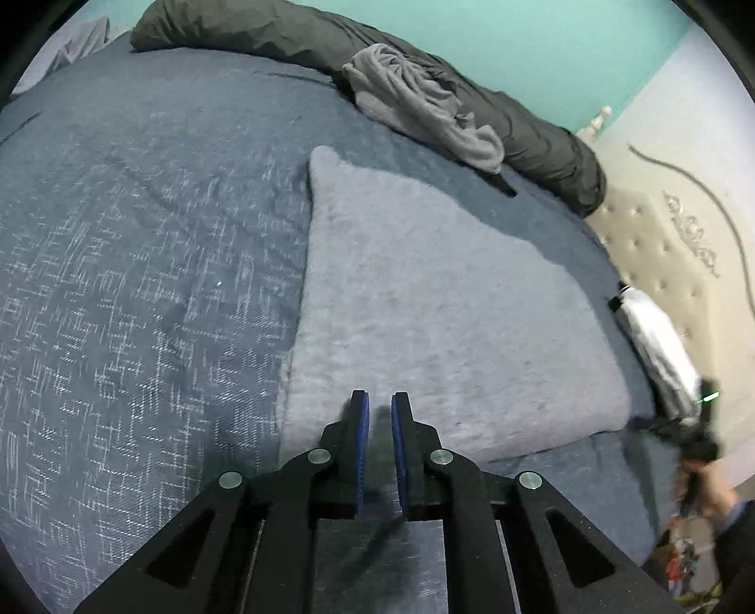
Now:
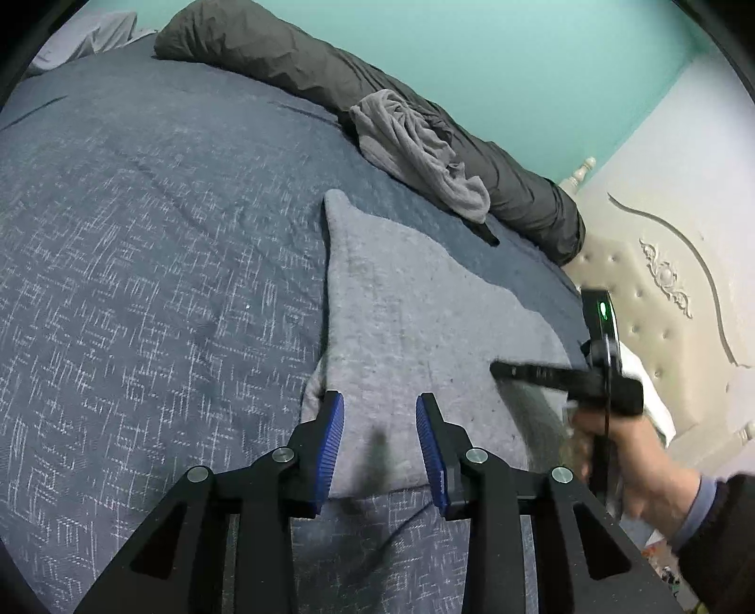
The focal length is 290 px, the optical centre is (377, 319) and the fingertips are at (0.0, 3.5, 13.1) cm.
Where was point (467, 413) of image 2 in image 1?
[471, 387]
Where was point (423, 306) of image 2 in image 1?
[422, 263]
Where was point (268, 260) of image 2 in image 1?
[245, 230]
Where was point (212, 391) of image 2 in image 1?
[182, 380]
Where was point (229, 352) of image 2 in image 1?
[200, 335]
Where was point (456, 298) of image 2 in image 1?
[465, 253]
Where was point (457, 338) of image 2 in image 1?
[464, 298]
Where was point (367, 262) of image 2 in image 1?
[351, 219]
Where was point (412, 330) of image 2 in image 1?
[406, 291]
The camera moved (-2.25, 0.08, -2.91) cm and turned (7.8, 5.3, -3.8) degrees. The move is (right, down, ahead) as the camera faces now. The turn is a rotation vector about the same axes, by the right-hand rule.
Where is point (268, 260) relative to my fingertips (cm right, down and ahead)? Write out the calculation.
Same point in image 1: (245, 230)
Lens distortion: too large to triangulate
Depth ≈ 21.3 cm
Right of the camera ≈ -8.5 cm
Down from the camera ≈ -4.6 cm
Offset = (right, down, depth) − fingertips = (-8.5, -4.6, 21.3) − (0.0, 3.5, 13.1) = (-8.5, -8.1, 8.2) cm
Between the fingers? no
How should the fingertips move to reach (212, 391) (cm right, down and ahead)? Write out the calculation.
Same point in image 1: (182, 380)
Lens distortion: too large to triangulate
Depth ≈ 13.2 cm
Right of the camera ≈ -8.7 cm
Down from the camera ≈ 3.8 cm
Offset = (right, down, depth) − fingertips = (-8.7, 3.8, 13.2) − (0.0, 3.5, 13.1) = (-8.7, 0.3, 0.1) cm
Between the fingers? no
